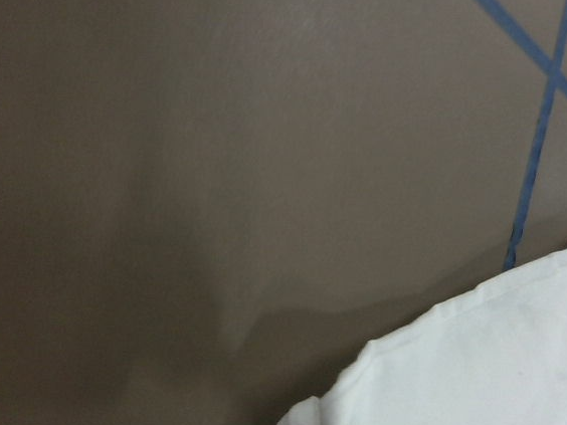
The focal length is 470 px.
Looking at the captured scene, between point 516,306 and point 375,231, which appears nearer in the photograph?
point 375,231

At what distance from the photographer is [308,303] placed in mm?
186

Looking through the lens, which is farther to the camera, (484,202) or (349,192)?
(484,202)

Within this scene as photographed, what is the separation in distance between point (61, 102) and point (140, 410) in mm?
101

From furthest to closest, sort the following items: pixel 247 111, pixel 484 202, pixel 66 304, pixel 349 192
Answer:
pixel 484 202 → pixel 349 192 → pixel 247 111 → pixel 66 304

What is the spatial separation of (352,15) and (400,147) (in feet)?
0.189

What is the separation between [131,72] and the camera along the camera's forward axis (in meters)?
0.149

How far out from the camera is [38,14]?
5.34 inches

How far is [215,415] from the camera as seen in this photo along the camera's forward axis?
16.9 cm

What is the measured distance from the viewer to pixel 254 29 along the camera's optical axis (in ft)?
0.550

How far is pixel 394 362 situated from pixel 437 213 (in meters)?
0.072

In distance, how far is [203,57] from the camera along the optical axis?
16.0 centimetres

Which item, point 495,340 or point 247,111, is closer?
point 247,111

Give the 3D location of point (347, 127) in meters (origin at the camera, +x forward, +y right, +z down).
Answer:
(0.189, 0.026, -0.034)

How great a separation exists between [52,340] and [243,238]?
0.226 feet

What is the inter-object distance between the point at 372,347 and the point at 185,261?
0.303 feet

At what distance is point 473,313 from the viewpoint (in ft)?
0.774

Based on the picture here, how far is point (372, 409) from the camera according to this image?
201mm

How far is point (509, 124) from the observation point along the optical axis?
24.4 centimetres

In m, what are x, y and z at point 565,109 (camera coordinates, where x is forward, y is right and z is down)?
(0.271, 0.165, -0.061)

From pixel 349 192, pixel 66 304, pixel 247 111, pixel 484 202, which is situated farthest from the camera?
pixel 484 202

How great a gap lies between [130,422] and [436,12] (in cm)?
20.9

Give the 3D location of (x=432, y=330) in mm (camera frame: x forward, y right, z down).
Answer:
(220, 71, 56)
